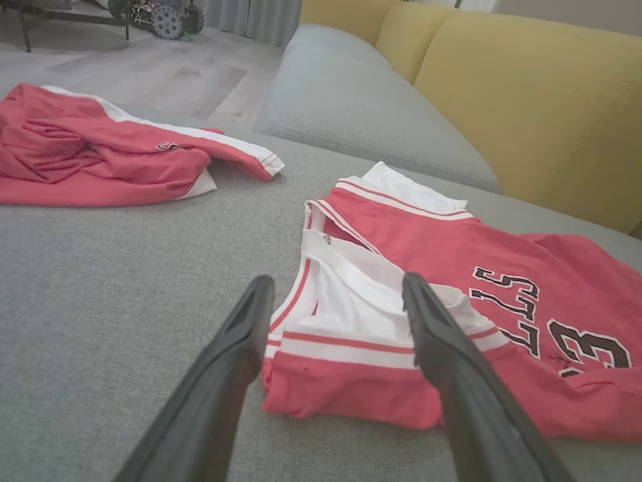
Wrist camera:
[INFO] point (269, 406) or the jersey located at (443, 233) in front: Point (269, 406).
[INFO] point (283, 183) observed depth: 35 cm.
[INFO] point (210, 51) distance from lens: 240 cm.
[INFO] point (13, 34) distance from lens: 165 cm.
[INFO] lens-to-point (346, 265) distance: 24 cm.
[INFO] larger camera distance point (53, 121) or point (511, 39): Point (511, 39).
